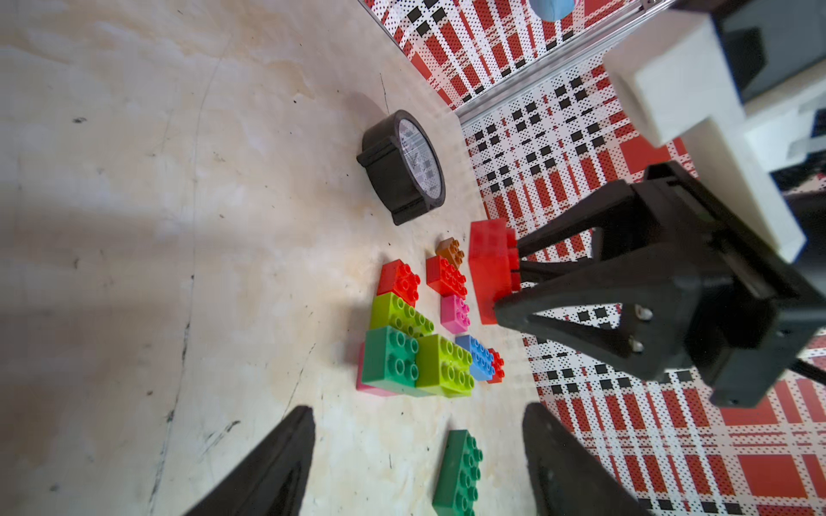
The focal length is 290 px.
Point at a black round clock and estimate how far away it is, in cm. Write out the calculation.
Position in the image: (397, 156)
Endpoints: (377, 123), (428, 211)
Size in pixels = √((428 − 377)² + (211 − 123)²) = 102 px
Actual size ≈ 9.7 cm
Depth = focal length × actual size / size in pixels = 290 × 9.7 / 102 = 27.6 cm
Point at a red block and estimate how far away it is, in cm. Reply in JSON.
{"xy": [445, 280], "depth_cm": 33.2}
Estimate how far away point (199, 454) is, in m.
0.120
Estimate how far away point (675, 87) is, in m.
0.086
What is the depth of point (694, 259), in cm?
11.3
